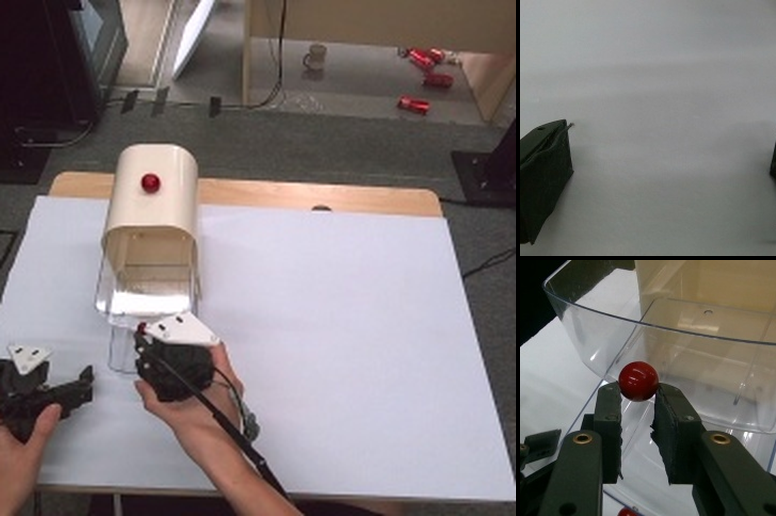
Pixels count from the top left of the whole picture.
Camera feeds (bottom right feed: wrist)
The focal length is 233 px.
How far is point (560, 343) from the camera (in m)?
0.34
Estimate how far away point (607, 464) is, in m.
0.08
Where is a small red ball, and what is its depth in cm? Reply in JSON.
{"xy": [639, 382], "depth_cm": 10.1}
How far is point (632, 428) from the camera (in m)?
0.23
